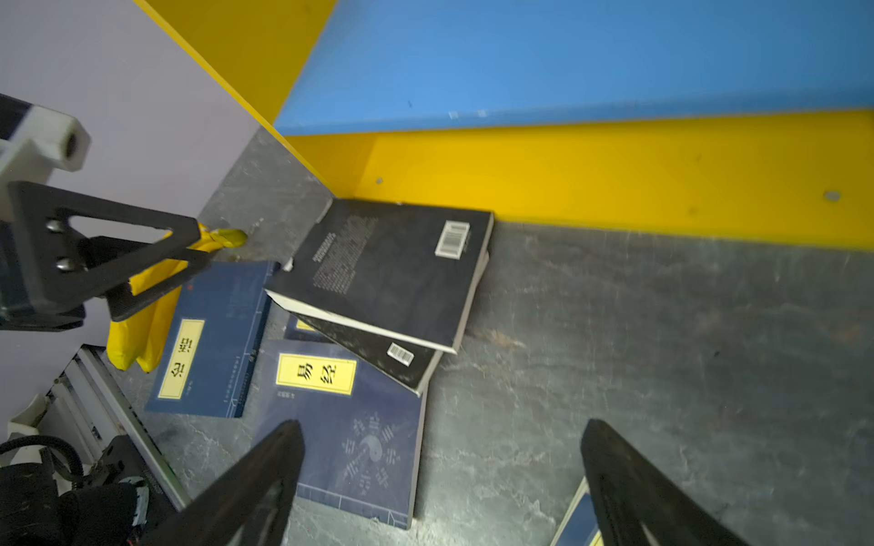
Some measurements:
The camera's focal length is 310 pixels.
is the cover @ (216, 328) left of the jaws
yes

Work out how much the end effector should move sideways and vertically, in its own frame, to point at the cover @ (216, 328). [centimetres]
left: 29.1 cm / down: 16.6 cm

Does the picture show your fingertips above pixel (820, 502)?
yes

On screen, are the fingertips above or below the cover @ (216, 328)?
below

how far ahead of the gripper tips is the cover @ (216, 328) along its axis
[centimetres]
26.4 cm

